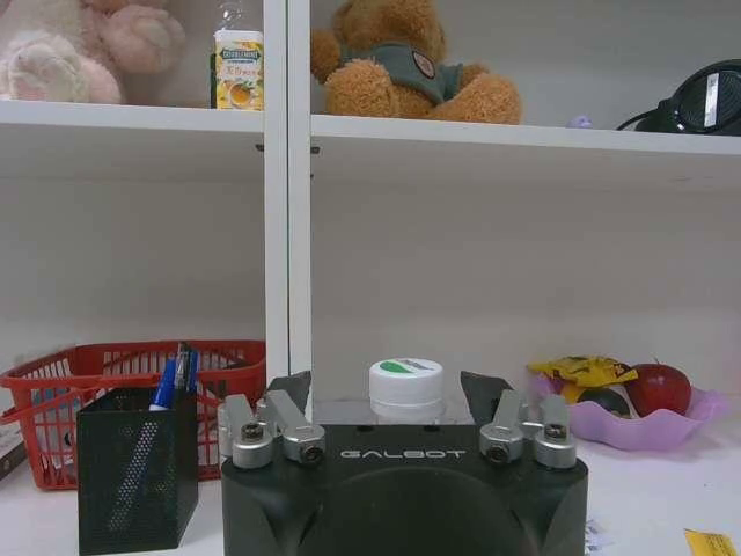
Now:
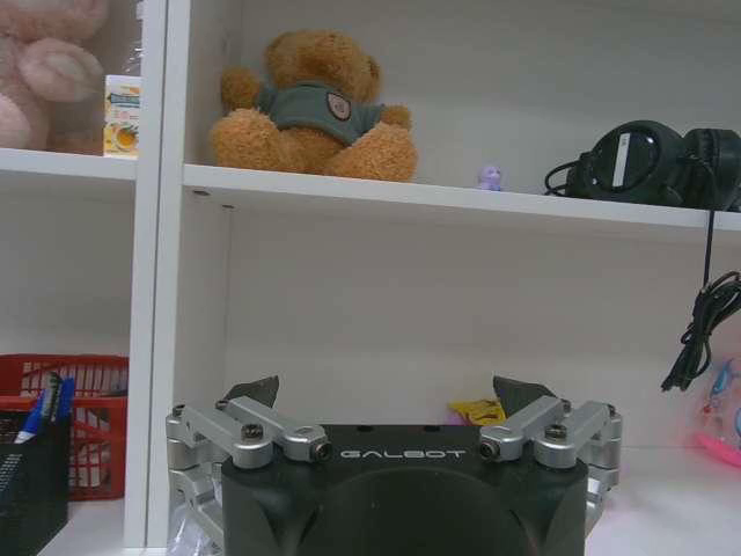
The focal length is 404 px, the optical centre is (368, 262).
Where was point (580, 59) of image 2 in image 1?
[631, 18]
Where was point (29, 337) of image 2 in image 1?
[108, 326]
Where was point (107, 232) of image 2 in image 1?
[182, 211]
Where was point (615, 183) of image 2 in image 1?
[707, 124]
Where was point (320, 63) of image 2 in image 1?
[403, 22]
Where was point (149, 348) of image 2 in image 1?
[286, 307]
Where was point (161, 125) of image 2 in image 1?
[285, 75]
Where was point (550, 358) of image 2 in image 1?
[621, 313]
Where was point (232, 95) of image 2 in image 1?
[317, 58]
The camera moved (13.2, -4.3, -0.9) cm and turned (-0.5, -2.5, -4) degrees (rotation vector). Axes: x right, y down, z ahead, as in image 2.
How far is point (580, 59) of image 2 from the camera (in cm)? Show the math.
Match in image 1: (631, 18)
Lens distortion: small
Without the rotation = (631, 18) rotated by (0.5, 2.5, 4) degrees = (676, 26)
Shift in x = 676 − 580 = 96 px
Pixels from centre = 676 − 368 = 308 px
Depth = (focal length × move right − pixels from centre × move ahead) ÷ shift = (404 × 13.2 − 308 × (-0.9)) ÷ 96 = (5332.8 − (-277.2)) ÷ 96 = 5610 ÷ 96 = 58.4 cm
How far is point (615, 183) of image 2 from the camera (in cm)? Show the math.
Match in image 1: (707, 124)
Lens distortion: small
Without the rotation = (707, 124) rotated by (0.5, 2.5, 4) degrees = (749, 140)
Shift in x = 749 − 615 = 134 px
Pixels from centre = 749 − 368 = 381 px
Depth = (focal length × move right − pixels from centre × move ahead) ÷ shift = (404 × 13.2 − 381 × (-0.9)) ÷ 134 = (5332.8 − (-342.9)) ÷ 134 = 5675.7 ÷ 134 = 42.4 cm
